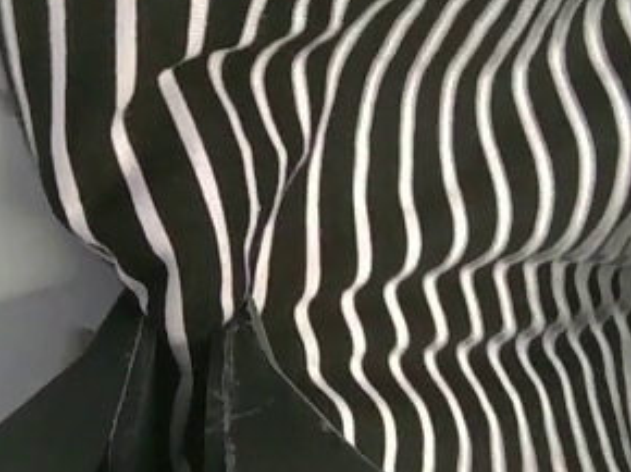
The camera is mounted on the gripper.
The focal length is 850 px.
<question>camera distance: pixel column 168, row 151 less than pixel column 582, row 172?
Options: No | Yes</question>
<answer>Yes</answer>
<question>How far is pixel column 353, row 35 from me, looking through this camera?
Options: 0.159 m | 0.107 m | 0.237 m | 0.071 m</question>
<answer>0.159 m</answer>
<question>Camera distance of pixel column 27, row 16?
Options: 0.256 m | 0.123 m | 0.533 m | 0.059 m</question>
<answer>0.123 m</answer>
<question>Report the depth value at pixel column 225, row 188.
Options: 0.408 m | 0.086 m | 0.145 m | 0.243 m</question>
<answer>0.145 m</answer>
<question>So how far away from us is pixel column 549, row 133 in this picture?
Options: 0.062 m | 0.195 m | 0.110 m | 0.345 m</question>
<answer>0.195 m</answer>
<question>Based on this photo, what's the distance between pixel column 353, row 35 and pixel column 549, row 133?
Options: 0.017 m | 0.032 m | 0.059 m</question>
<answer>0.059 m</answer>
